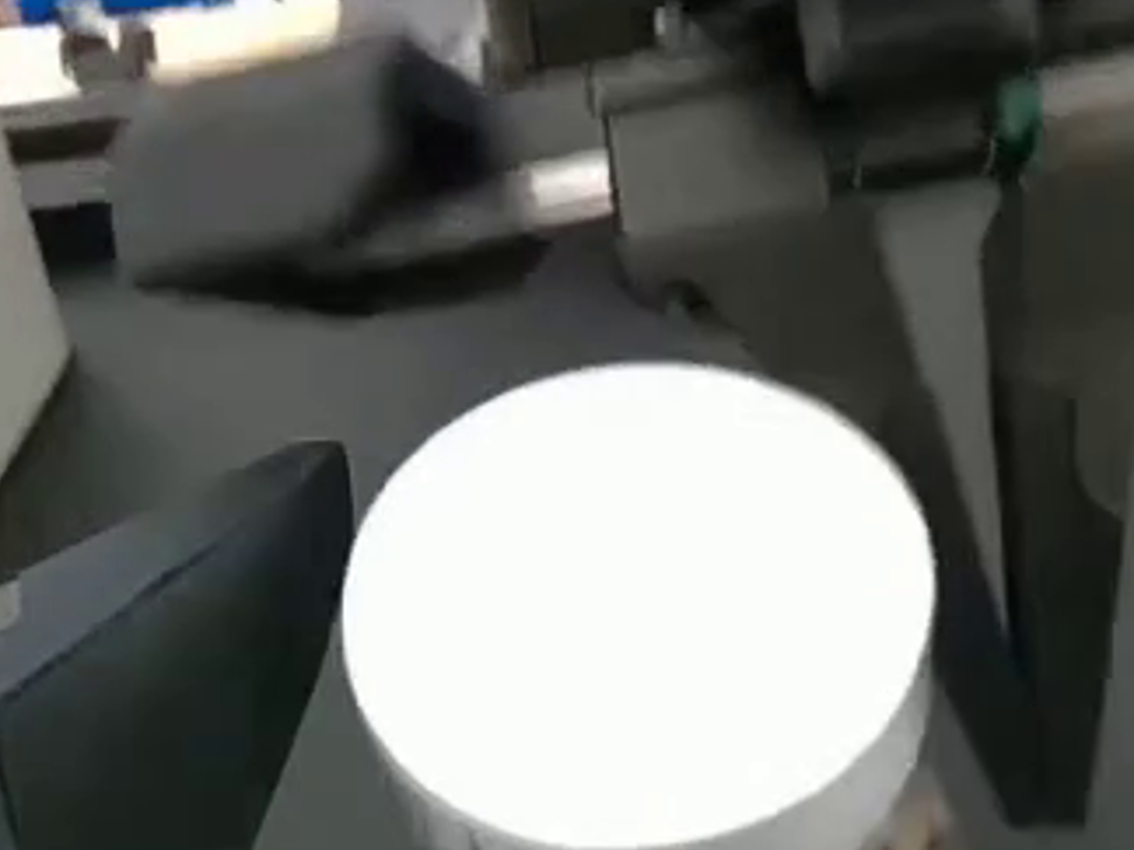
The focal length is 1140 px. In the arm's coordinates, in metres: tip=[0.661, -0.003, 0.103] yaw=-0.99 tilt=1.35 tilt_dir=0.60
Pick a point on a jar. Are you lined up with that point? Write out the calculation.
Jar: at (638, 589)
Where the gripper would land, going straight down: (750, 511)
Error right in the picture: about -0.009 m
Error up in the picture: about -0.021 m
Picture right, in the arm's axes = (cos(yaw), sin(yaw)) = (cos(-0.99), sin(-0.99)) = (0.549, -0.836)
Picture up, in the arm's axes = (-sin(yaw), cos(yaw)) = (0.836, 0.549)
Move = error right * picture right + error up * picture up = -0.009 * (0.549, -0.836) + (-0.021) * (0.836, 0.549) = (-0.022, -0.004) m
New position = tip + move = (0.661, -0.003) + (-0.022, -0.004) = (0.639, -0.007) m
Length of the move = sqrt((-0.022)^2 + (-0.004)^2) = 0.022 m
Lined up (within 0.02 m)? 0.022 >= 0.02, so no
